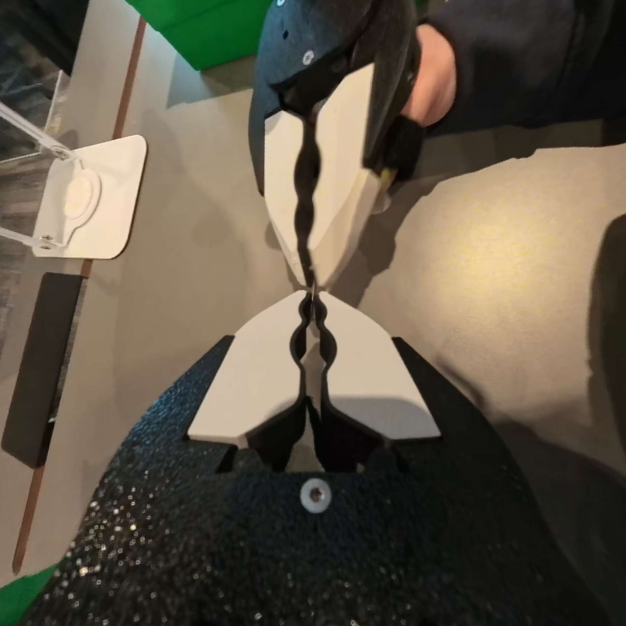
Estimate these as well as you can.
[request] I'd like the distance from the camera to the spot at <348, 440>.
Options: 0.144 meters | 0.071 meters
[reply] 0.071 meters
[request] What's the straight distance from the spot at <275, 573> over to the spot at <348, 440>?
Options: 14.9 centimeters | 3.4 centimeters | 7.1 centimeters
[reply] 3.4 centimeters
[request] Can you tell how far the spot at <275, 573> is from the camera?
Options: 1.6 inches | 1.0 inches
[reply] 1.6 inches
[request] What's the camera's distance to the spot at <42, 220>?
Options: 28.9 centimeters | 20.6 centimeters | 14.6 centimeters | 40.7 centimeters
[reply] 40.7 centimeters
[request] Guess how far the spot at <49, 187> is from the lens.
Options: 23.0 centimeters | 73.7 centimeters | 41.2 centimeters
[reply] 41.2 centimeters
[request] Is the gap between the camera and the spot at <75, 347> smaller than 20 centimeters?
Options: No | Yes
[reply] No
